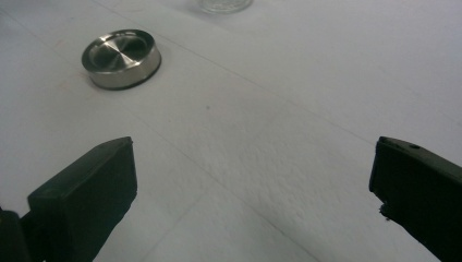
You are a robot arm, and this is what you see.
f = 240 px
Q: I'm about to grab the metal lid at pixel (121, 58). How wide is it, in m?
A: For the metal lid at pixel (121, 58), the width is 0.066 m.
